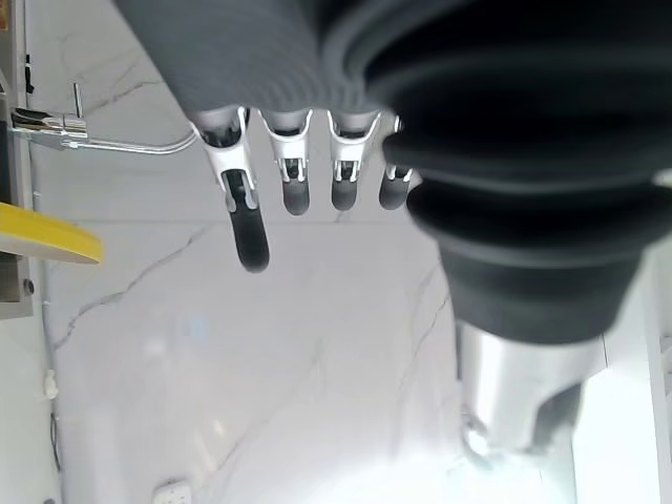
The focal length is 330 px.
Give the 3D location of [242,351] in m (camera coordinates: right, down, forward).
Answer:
(-0.242, 0.191, 0.786)

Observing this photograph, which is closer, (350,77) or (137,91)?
(350,77)

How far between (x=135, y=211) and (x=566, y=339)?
0.814 meters

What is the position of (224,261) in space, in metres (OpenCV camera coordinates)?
(-0.285, -0.022, 0.787)

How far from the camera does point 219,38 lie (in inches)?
2.39

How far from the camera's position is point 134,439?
663 mm

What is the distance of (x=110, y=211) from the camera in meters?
0.682

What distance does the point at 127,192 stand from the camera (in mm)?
702

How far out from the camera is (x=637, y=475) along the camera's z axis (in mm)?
765

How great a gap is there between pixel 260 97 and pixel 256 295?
77.6 centimetres

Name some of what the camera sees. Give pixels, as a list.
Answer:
- tap (69,132)

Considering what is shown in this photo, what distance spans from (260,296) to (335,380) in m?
0.305

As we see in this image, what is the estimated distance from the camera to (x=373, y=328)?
95.2cm

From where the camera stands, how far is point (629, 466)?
78.3 cm

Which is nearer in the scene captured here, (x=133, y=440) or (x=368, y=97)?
(x=368, y=97)

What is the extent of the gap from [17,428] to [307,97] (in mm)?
672

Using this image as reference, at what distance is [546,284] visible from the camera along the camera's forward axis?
0.210 ft

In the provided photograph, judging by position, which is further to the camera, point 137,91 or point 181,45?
point 137,91
